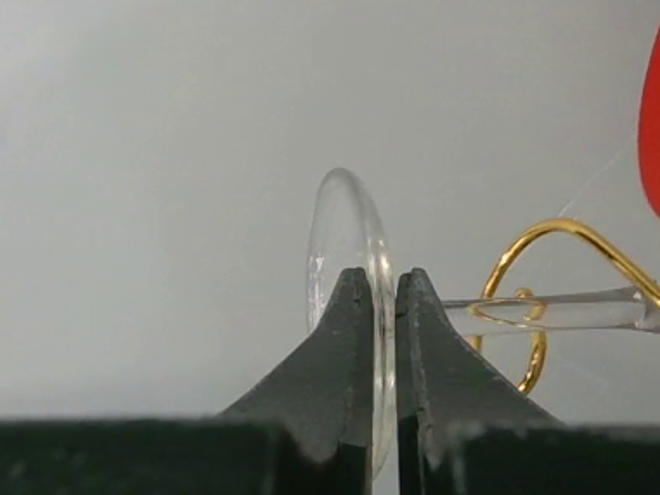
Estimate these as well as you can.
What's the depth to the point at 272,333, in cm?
About 51.5 centimeters
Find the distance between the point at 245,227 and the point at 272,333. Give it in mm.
About 96 millimeters
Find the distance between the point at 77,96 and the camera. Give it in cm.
About 39.8 centimeters
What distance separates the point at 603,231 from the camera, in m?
About 0.420 meters
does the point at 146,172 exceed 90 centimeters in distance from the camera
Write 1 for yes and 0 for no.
0
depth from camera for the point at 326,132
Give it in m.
About 0.396 meters
